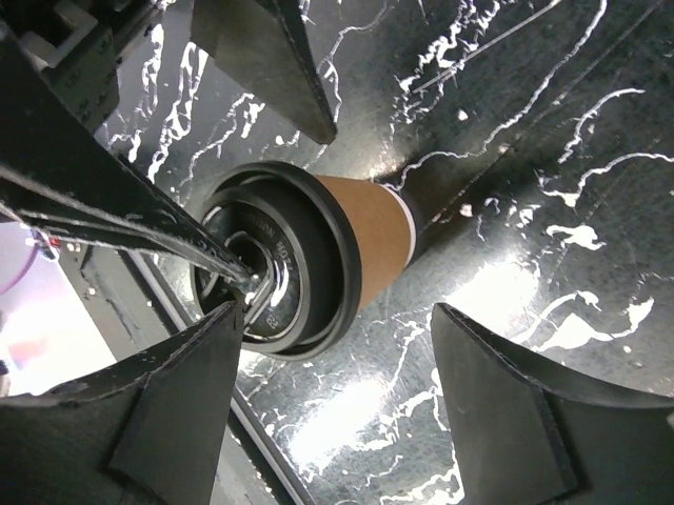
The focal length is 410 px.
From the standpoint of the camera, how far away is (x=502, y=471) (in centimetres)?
8.5

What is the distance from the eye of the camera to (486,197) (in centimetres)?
21.3

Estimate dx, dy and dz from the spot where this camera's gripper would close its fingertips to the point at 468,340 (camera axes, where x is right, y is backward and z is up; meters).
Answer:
(0.035, 0.042, -0.002)

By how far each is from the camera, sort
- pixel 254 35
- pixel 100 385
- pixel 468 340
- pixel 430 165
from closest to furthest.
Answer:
pixel 100 385 → pixel 468 340 → pixel 254 35 → pixel 430 165

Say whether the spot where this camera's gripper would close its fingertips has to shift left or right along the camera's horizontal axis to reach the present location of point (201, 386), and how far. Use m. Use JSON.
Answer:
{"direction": "left", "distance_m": 0.033}

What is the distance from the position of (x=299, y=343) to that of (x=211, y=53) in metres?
0.131

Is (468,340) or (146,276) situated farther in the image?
(146,276)

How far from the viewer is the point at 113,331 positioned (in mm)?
470

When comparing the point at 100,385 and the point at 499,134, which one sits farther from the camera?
the point at 499,134

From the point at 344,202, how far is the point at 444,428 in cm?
16.5

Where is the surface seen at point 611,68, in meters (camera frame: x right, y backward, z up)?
(0.115, -0.173, 0.080)

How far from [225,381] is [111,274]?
1.281 feet

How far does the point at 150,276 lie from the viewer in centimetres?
41.3

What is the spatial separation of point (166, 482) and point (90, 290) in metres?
0.470

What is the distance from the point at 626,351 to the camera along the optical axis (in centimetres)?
19.1

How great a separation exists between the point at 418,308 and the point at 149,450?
0.191 meters

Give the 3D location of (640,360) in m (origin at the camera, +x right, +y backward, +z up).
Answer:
(0.138, -0.188, -0.048)

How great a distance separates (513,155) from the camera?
0.202 metres

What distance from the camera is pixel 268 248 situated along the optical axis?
0.160 metres

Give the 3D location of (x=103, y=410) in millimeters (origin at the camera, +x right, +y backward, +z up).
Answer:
(-36, -62, -23)

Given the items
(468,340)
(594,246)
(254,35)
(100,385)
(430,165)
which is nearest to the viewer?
(100,385)

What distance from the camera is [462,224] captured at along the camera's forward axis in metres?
0.223

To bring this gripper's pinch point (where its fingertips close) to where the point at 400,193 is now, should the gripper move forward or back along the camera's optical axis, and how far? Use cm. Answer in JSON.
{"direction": "forward", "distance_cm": 9.0}

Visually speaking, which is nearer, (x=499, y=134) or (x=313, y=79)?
(x=313, y=79)

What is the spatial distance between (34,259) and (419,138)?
56.8 centimetres

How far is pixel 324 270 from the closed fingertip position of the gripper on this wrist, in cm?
1.7

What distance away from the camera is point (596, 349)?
198 millimetres
